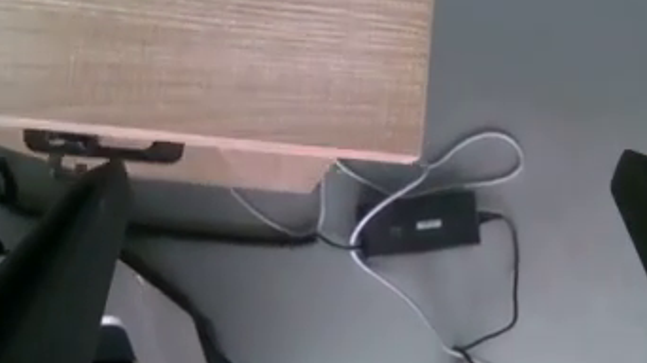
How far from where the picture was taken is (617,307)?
3.733 feet

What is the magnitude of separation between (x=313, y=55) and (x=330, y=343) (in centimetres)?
82.5

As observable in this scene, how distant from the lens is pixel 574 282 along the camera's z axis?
113.0 centimetres

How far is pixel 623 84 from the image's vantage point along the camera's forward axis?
1.154 metres

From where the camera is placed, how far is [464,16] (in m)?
1.134

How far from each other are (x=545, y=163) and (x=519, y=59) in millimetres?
196

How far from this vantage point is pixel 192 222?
1.065m

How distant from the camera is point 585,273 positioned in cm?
113.2

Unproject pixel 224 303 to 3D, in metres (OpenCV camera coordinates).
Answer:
(-0.173, 0.213, 1.068)

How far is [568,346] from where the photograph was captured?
1123mm

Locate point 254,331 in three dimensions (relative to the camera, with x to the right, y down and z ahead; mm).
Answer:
(-121, 264, 1072)

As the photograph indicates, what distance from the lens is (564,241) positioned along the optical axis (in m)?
1.129

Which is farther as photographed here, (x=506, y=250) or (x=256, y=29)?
(x=506, y=250)

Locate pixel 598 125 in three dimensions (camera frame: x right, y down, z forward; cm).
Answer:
(50.8, -10.3, 114.5)

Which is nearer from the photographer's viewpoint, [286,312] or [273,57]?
[273,57]

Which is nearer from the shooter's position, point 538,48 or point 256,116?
point 256,116

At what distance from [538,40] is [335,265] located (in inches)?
21.81

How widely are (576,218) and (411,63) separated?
89.4 centimetres

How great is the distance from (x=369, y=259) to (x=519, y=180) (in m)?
0.309

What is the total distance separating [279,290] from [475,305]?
1.175ft

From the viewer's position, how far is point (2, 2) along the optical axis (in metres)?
0.330
